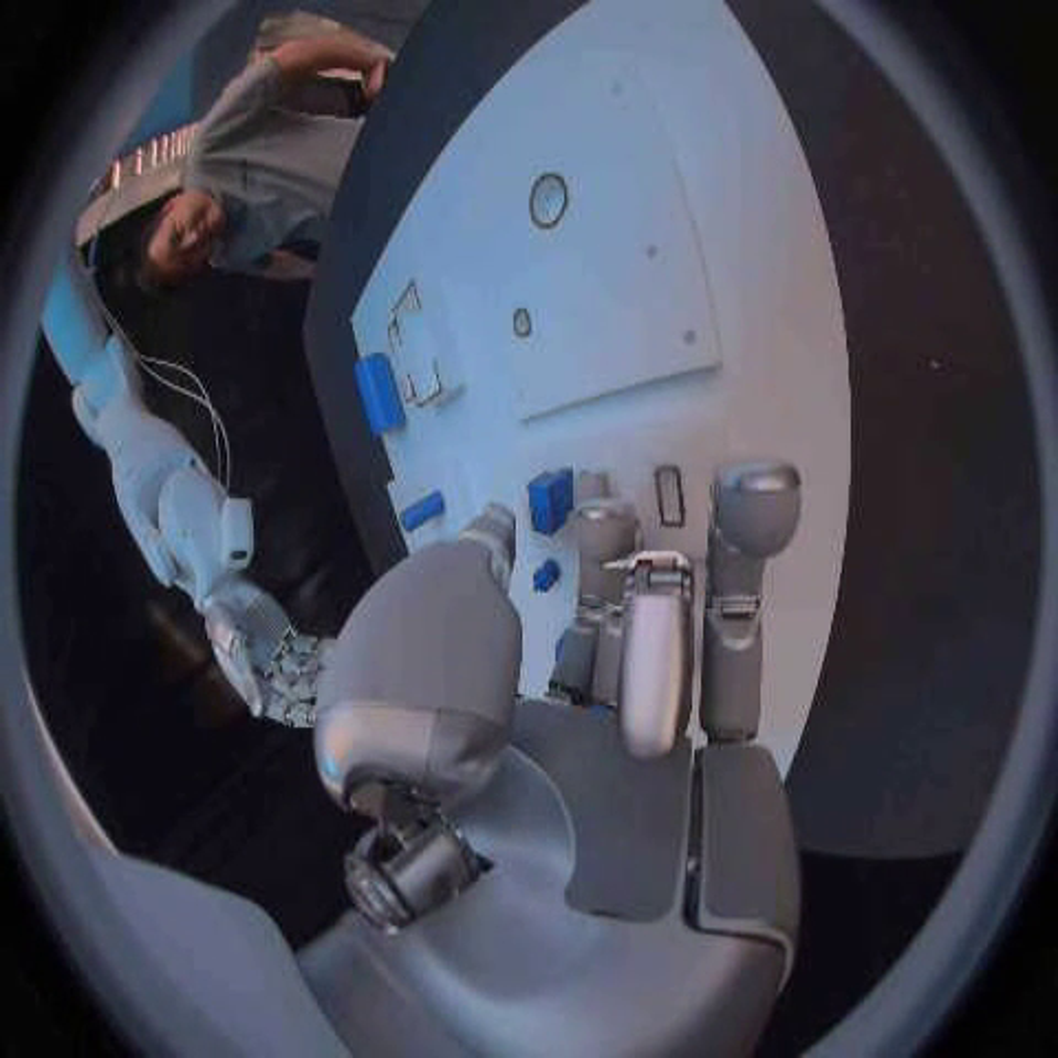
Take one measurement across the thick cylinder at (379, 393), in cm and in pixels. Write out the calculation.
Physical size ≈ 6.0 cm
Opposite edges: (369, 356), (390, 433)
Size in pixels = √((390 − 369)² + (433 − 356)²) = 80 px
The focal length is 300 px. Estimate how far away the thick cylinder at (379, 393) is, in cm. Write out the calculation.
Depth = focal length × physical size ÷ size in pixels = 300 × 6.0 ÷ 80 = 22.5 cm
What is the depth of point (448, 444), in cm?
22.7
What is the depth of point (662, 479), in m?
0.127
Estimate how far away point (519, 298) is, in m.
0.140
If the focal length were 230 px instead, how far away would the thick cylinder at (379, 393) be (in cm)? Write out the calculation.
Depth = focal length × physical size ÷ size in pixels = 230 × 6.0 ÷ 80 = 17.2 cm
